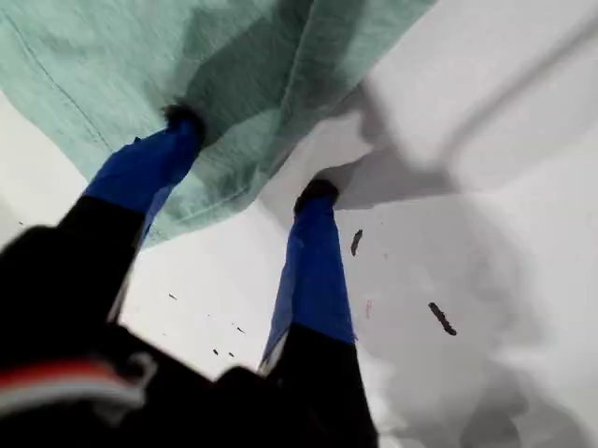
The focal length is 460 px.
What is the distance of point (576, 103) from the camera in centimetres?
9.6

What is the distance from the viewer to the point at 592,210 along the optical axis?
10.9cm

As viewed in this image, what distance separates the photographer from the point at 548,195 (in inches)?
4.36

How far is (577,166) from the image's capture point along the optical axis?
104mm

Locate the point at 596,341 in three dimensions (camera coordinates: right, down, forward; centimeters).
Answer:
(8.6, 3.4, 13.3)

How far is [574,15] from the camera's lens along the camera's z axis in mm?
87

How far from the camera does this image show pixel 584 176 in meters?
0.105

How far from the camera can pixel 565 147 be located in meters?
0.102

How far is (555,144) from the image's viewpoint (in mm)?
103

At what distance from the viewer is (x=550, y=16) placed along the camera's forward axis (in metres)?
0.088
